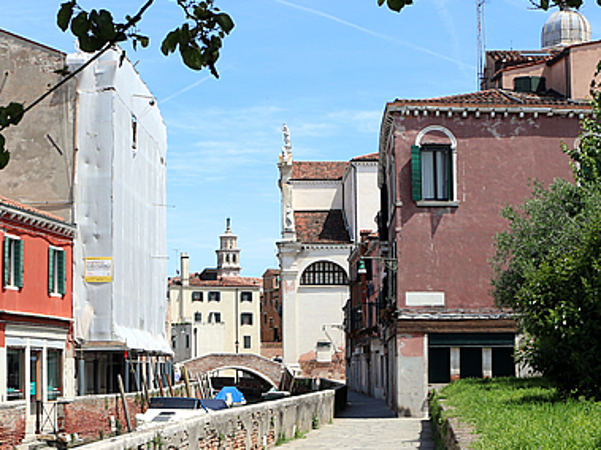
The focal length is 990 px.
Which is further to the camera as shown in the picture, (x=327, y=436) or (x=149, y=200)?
(x=149, y=200)

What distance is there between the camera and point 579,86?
34624 mm

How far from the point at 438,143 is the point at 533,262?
8236mm

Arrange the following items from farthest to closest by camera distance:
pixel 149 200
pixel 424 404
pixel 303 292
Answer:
pixel 303 292, pixel 149 200, pixel 424 404

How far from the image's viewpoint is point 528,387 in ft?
64.9

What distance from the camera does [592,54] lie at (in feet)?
113

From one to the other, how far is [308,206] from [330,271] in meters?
5.41

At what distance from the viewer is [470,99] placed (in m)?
33.5

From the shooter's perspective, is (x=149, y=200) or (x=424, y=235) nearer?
(x=424, y=235)

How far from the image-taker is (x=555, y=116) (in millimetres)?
33668

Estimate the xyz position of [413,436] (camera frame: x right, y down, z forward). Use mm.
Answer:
(2729, 5136, 23831)

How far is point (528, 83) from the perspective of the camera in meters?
37.5

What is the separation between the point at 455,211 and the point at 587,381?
19978 millimetres

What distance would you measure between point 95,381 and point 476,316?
1610cm

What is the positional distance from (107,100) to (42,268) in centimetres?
748

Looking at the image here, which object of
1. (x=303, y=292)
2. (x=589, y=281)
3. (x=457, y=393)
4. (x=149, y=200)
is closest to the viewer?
(x=589, y=281)

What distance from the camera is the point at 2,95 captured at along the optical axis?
1415 inches

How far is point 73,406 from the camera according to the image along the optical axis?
26885 mm

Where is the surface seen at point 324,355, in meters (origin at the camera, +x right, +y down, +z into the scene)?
(1.59, 8.84, 66.56)

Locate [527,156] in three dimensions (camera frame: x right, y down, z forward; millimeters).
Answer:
(7449, -2224, 33354)

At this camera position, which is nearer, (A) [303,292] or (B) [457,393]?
(B) [457,393]

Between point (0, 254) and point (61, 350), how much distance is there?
6.61 metres

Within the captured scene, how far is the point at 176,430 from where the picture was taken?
13370 mm
